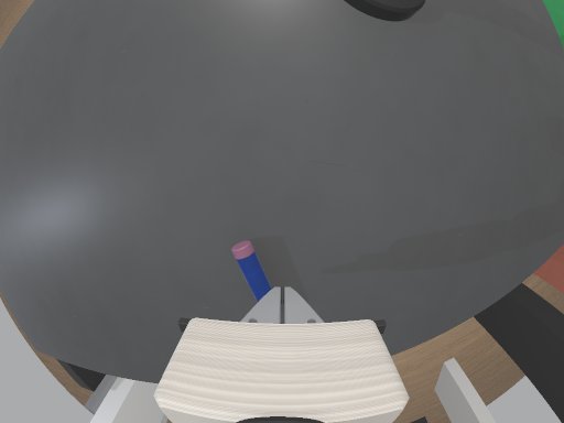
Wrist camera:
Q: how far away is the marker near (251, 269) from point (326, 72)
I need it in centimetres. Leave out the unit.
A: 16.5
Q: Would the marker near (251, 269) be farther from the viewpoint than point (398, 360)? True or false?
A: false
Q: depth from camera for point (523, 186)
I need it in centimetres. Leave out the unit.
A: 16.6
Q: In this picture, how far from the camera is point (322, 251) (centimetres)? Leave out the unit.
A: 18.6
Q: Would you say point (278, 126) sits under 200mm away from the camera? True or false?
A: true
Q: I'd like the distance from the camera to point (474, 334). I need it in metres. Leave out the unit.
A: 1.056
